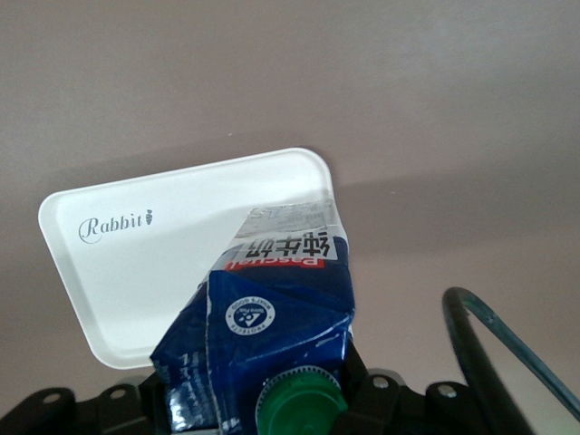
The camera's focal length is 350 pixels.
Compare the spot at (141, 276) with the dark blue milk carton at (267, 308): which one is closer to the camera?
the dark blue milk carton at (267, 308)

Looking at this photo, what's the depth of the spot at (297, 329)?
13.3 centimeters

I'd like the distance from the camera to the spot at (74, 159).
34.9 centimeters

Can you tell me whether the spot at (505, 413) or the spot at (88, 355) is closer to the camera?
the spot at (505, 413)

Would you say the spot at (23, 357) lies more than 70 centimeters from where the camera is? Return a boolean.
false

